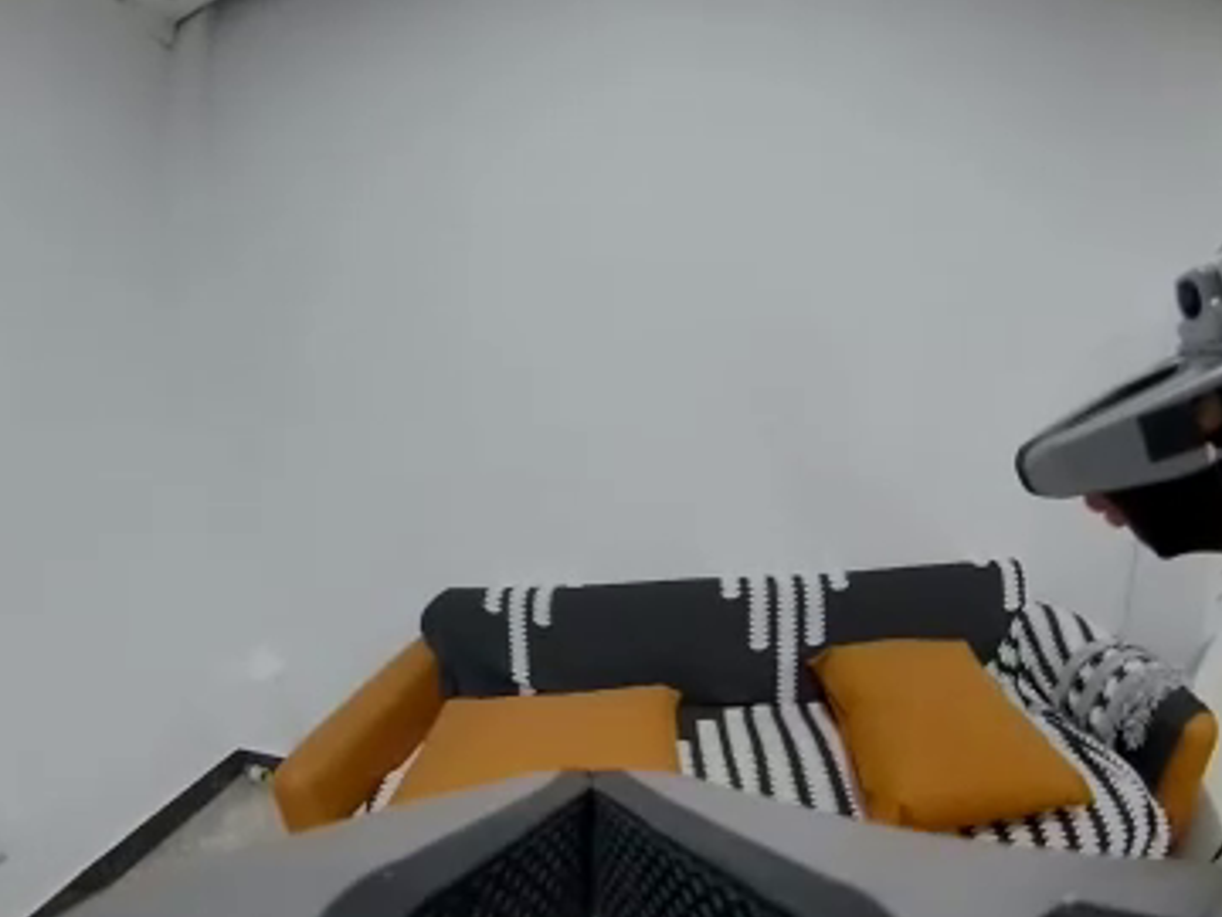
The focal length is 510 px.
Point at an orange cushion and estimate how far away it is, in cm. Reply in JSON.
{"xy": [483, 742], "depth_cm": 92.2}
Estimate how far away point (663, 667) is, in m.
1.16
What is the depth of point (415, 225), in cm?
114.3
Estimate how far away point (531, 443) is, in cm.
121.6
